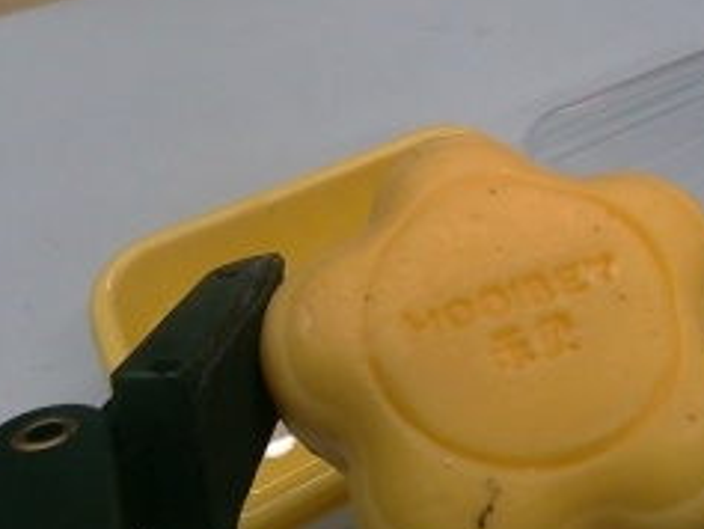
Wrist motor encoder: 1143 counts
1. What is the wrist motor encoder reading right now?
1143 counts
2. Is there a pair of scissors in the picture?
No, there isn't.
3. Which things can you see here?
I can see an orange flower-shaped soap, a yellow dish, a dark green gripper, and part of a clear plastic item on a pale surface.
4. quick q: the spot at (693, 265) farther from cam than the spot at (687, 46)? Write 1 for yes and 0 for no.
0
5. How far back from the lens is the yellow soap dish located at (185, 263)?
The depth is 7.6 inches.
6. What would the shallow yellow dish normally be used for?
It would normally be used to hold a bar of soap or other small items.
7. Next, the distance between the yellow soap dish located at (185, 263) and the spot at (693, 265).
Around 5.9 inches.
